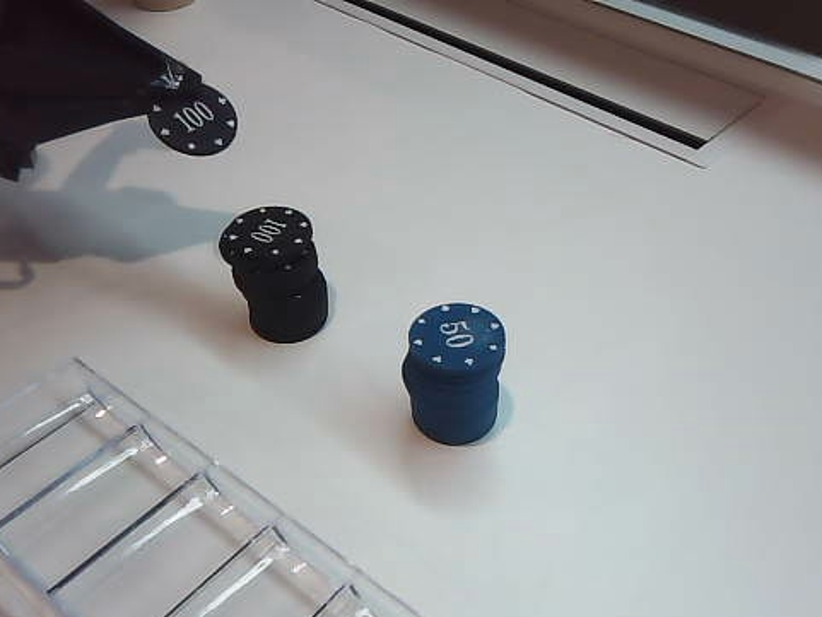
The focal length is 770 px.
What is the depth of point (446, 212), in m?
0.457
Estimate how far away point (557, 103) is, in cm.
54.2
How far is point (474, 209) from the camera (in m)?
0.460
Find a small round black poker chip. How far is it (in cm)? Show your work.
Location: (195, 123)
Edge pixels: (157, 137), (234, 109)
Apparent size = √((234 - 157)² + (137 - 109)²) = 82 px
Real size ≈ 3.8 cm
Depth = focal length × real size / apparent size = 770 × 3.8 / 82 = 35.7 cm
